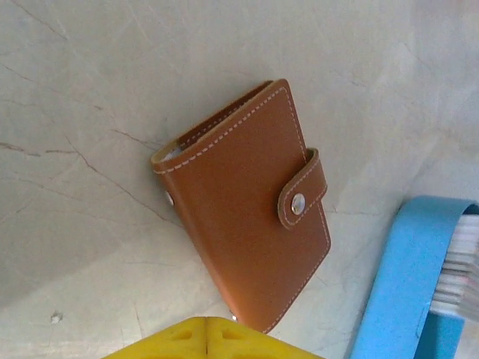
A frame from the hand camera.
How far does the arm still need to advance before the fingertips are even with the card holder at pixel (247,207)? [mm] Answer: 63
Along the approach direction, how far must the gripper still advance to reach the credit cards at pixel (460,268)? [mm] Answer: 116
What's the left-right and up-down distance between where the gripper is pointing and the card holder at pixel (247,207)? [mm] Positive means left and up. Answer: [-18, 8]
